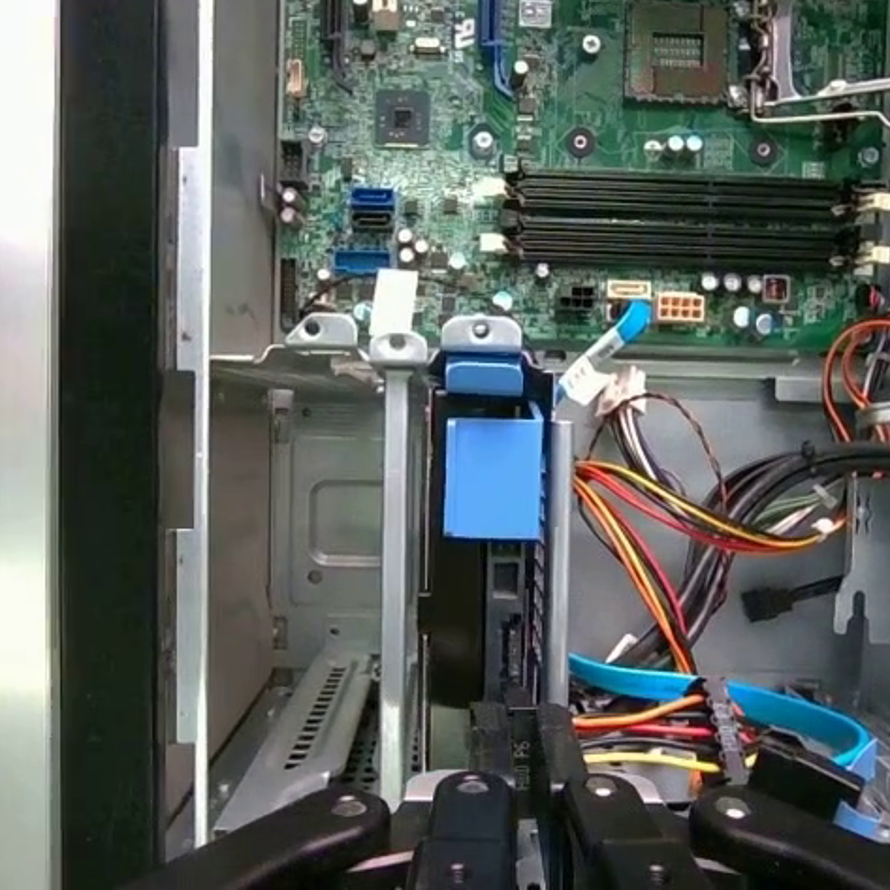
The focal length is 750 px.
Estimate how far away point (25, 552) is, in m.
0.149
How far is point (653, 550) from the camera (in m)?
0.313
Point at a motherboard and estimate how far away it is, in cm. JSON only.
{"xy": [542, 147], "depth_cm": 29.8}
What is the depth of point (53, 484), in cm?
14.7
